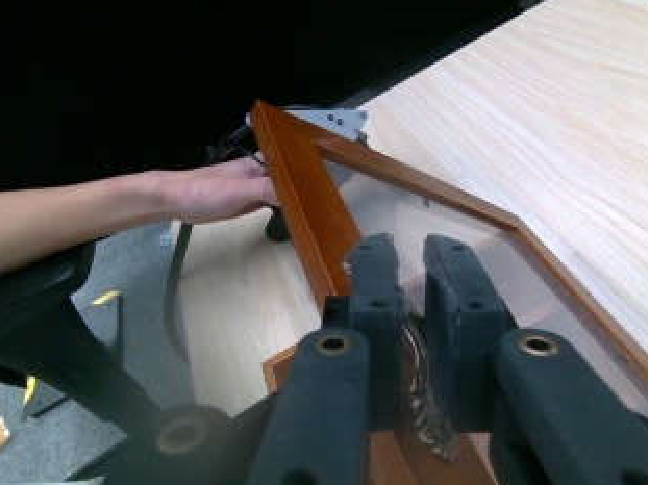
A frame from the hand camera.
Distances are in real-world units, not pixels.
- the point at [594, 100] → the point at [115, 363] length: 23 inches.
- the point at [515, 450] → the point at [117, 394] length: 23 inches.
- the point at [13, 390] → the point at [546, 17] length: 72 inches.
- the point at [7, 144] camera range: 25 inches.
